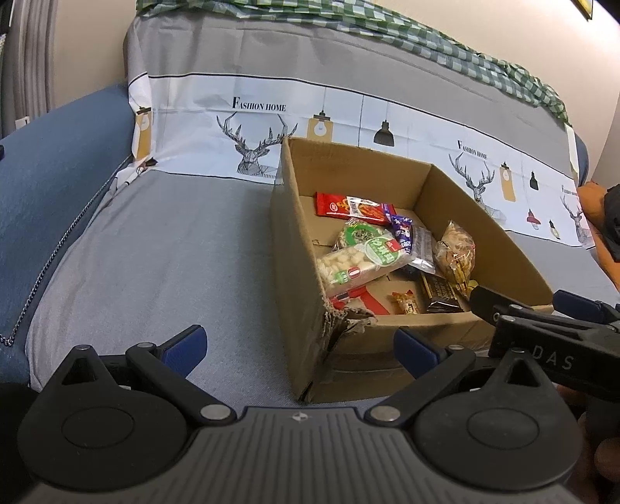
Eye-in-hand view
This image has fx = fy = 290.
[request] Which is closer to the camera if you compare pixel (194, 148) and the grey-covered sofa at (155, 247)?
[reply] Pretty sure it's the grey-covered sofa at (155, 247).
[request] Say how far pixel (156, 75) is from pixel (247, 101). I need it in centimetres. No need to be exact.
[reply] About 24 cm apart.
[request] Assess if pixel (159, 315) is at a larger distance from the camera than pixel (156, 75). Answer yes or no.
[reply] no
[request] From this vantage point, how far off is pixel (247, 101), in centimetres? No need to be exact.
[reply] Approximately 59 cm.
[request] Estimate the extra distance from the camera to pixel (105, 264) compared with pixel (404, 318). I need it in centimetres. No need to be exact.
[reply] Roughly 13 cm farther from the camera.
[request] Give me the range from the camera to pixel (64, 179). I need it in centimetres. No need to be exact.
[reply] Roughly 27 cm from the viewpoint.
